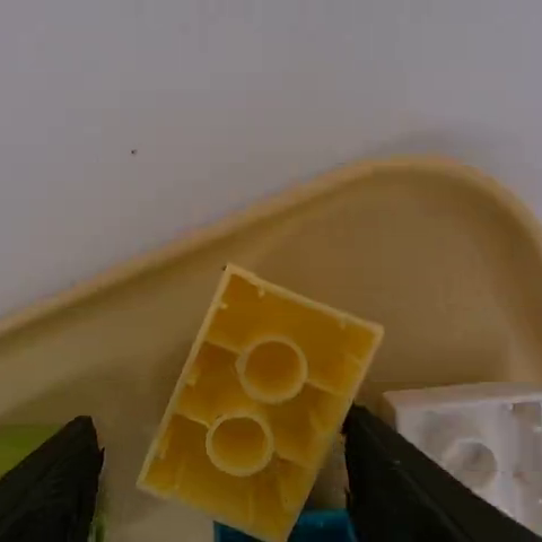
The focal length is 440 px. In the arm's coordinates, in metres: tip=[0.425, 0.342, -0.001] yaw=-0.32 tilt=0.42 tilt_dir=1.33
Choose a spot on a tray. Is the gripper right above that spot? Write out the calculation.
Tray: pixel (413, 169)
Spot straight below the gripper: (222, 435)
Gap right in the image ≈ 0.044 m
Gap up in the image ≈ 0.058 m
Image right, in the arm's axes = (cos(yaw), sin(yaw)) = (cos(-0.32), sin(-0.32)) = (0.949, -0.315)
Image up, in the arm's axes = (-sin(yaw), cos(yaw)) = (0.315, 0.949)
Move = gap right × image right + gap up × image up = 0.044 × (0.949, -0.315) + 0.058 × (0.315, 0.949) = (0.060, 0.041) m
New position = tip + move = (0.425, 0.342) + (0.060, 0.041) = (0.485, 0.383) m
Distance to move = √(0.060² + 0.041²) = 0.073 m
Lined up (within 0.02 m)? 0.073 ≥ 0.02, so no
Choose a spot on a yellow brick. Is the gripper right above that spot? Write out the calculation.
Yellow brick: pixel (262, 400)
Spot straight below the gripper: (222, 435)
Gap right in the image ≈ 0.008 m
Gap up in the image ≈ 0.013 m
Image right, in the arm's axes = (cos(yaw), sin(yaw)) = (cos(-0.32), sin(-0.32)) = (0.949, -0.315)
Image up, in the arm's axes = (-sin(yaw), cos(yaw)) = (0.315, 0.949)
Move = gap right × image right + gap up × image up = 0.008 × (0.949, -0.315) + 0.013 × (0.315, 0.949) = (0.012, 0.010) m
New position = tip + move = (0.425, 0.342) + (0.012, 0.010) = (0.437, 0.352) m
Distance to move = √(0.012² + 0.010²) = 0.016 m
Lined up (within 0.02 m)? 0.016 < 0.02, so yes
